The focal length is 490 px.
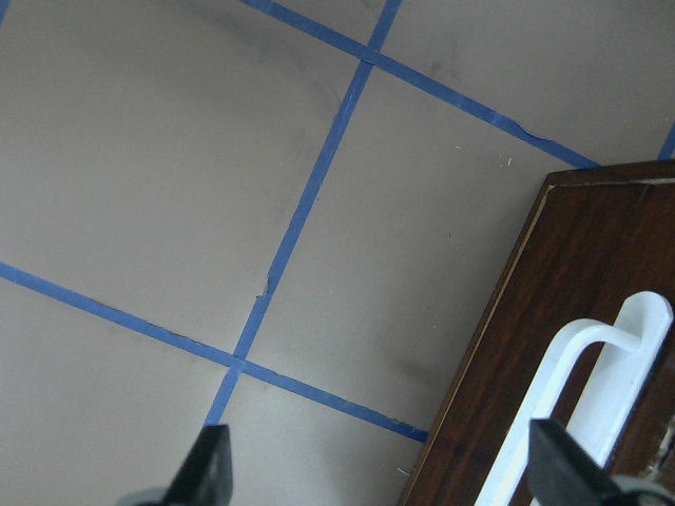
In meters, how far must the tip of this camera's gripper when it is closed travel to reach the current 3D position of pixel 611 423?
0.11

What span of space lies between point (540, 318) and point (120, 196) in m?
0.29

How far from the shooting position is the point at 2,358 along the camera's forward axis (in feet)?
1.14

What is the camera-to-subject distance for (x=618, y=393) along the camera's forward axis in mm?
209

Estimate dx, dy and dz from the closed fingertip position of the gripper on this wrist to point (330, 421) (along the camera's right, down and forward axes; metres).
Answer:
(-0.021, 0.072, 0.216)

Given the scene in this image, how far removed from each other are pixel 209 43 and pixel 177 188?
0.10 meters

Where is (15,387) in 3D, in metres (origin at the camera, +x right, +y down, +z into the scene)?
(-0.238, 0.100, 0.351)

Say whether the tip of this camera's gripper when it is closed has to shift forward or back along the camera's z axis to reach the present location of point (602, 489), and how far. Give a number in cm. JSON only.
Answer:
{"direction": "back", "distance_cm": 5.1}

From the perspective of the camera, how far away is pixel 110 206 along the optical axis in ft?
1.12

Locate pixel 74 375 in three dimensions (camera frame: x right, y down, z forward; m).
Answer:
(-0.196, 0.092, 0.354)

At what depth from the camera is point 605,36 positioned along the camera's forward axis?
361 millimetres

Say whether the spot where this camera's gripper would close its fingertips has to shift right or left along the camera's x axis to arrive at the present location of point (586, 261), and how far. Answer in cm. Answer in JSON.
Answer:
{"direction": "right", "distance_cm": 12.8}

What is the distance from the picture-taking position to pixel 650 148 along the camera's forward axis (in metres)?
0.37

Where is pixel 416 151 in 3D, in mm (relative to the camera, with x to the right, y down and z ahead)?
(53, -73, 358)

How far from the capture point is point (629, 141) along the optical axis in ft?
1.22

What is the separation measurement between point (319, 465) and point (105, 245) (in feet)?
0.75

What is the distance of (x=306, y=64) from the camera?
1.129 feet

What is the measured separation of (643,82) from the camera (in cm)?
36.8

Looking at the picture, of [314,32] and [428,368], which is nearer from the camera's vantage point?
[314,32]

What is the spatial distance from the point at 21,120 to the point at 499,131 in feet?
1.11

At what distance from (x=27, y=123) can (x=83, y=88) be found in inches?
1.79

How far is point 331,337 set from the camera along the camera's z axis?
1.209 ft

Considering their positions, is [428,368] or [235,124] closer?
[235,124]

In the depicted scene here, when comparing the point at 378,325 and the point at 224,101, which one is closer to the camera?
the point at 224,101

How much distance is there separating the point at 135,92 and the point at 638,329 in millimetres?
332
